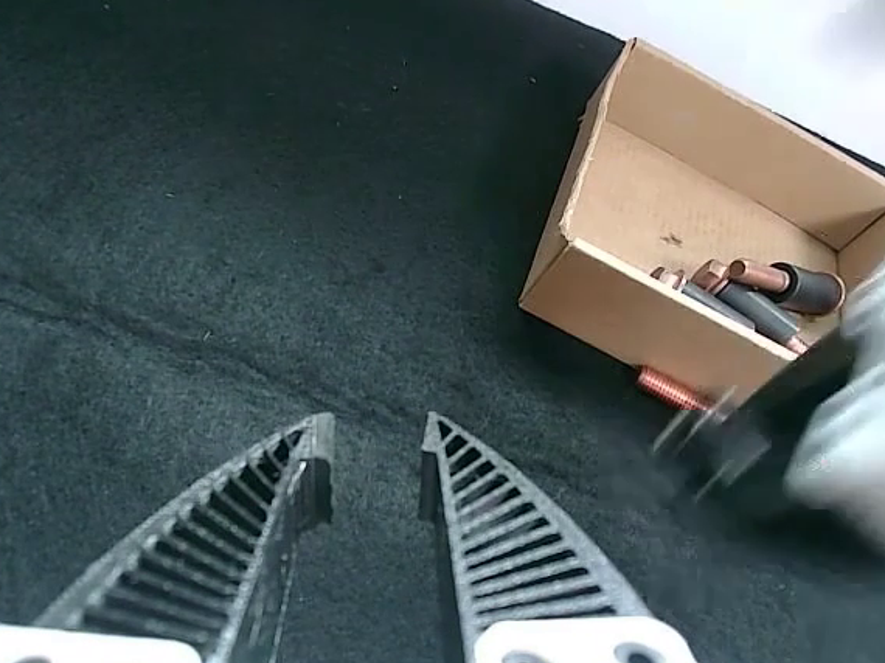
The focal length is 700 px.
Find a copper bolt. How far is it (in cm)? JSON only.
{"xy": [659, 385], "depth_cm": 24.3}
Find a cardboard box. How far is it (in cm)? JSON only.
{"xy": [687, 176], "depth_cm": 32.3}
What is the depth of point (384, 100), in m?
0.273
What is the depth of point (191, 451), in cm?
17.2
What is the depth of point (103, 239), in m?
0.197
